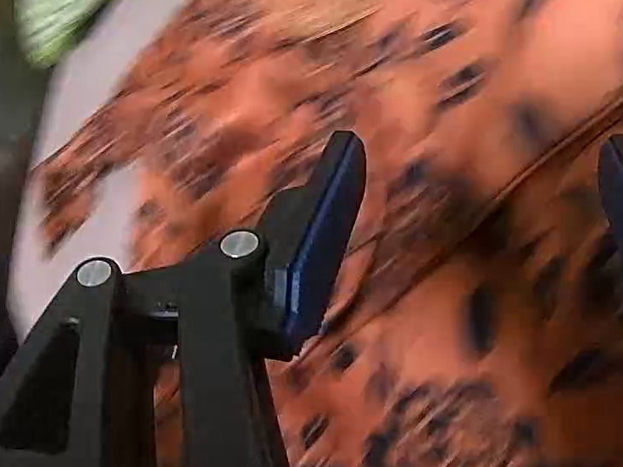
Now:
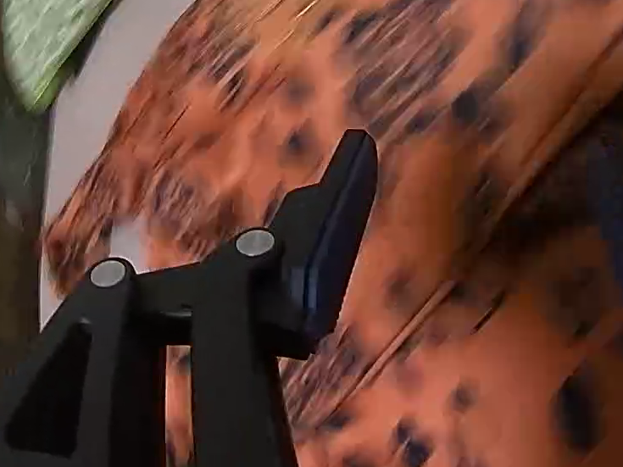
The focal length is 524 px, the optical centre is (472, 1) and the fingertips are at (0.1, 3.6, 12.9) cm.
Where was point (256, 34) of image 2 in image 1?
[269, 4]
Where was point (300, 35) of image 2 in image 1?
[309, 7]
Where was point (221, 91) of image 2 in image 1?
[232, 48]
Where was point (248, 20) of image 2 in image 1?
out of view
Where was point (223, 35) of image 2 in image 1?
[238, 3]
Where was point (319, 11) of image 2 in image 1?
out of view
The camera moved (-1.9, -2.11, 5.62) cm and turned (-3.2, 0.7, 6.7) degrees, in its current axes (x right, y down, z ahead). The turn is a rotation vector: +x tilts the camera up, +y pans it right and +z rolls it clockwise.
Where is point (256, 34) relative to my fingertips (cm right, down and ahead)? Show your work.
In image 1: (269, 4)
Lens distortion: large, but it has little effect on this depth
With the camera's turn undone = (269, 4) rotated by (3.2, -0.7, -6.7) degrees = (262, -1)
Disparity in y = -1 - 34 = -35 px
Pixels from centre = -1 - 1 = -2 px
Depth = (focal length * move down - pixels from centre * move ahead) / disparity = (524 * (-2.11) - (-2) * 5.62) / (-35) = (-1105.64 - (-11.24)) / (-35) = -1094.4 / (-35) = 31.3 cm
Right of the camera: about -13.8 cm
Down from the camera: about 2.1 cm
Offset = (right, down, depth) - fingertips = (-13.8, 2.1, 31.3) - (0.1, 3.6, 12.9) = (-13.9, -1.5, 18.4) cm
If I closed now, would that point be between the fingertips? no
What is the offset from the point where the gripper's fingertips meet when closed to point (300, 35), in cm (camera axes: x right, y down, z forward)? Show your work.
In image 1: (309, 7)
Lens distortion: small
With the camera's turn undone = (309, 7) rotated by (3.2, -0.7, -6.7) degrees = (302, -3)
Disparity in y = -3 - 35 = -38 px
Pixels from centre = -3 - 1 = -4 px
Depth = (focal length * move down - pixels from centre * move ahead) / disparity = (524 * (-2.11) - (-4) * 5.62) / (-38) = (-1105.64 - (-22.48)) / (-38) = -1083.16 / (-38) = 28.5 cm
Right of the camera: about -9.7 cm
Down from the camera: about 1.9 cm
Offset = (right, down, depth) - fingertips = (-9.7, 1.9, 28.5) - (0.1, 3.6, 12.9) = (-9.8, -1.7, 15.6) cm
If I closed now, would that point be between the fingertips? no
